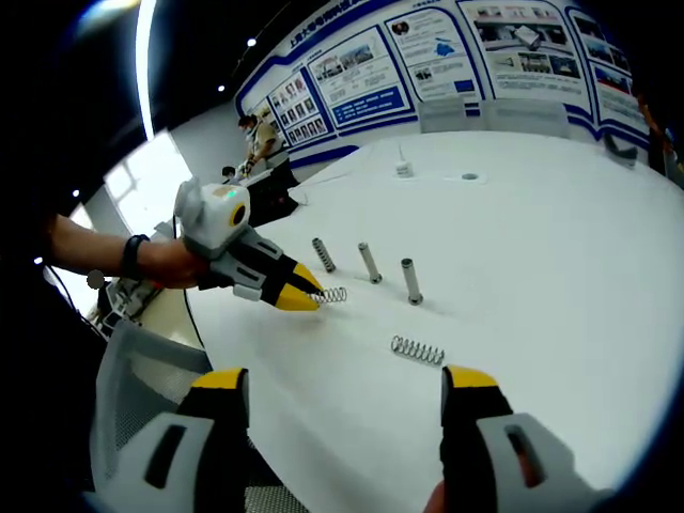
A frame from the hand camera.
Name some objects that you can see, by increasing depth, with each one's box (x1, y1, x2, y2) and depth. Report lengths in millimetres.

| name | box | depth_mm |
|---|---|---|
| white plastic device | [174, 177, 250, 258] | 183 |
| metal pin | [401, 259, 423, 306] | 234 |
| metal pin | [358, 243, 383, 284] | 285 |
| gray mesh chair | [418, 98, 469, 134] | 1439 |
| wall poster | [268, 72, 328, 145] | 2764 |

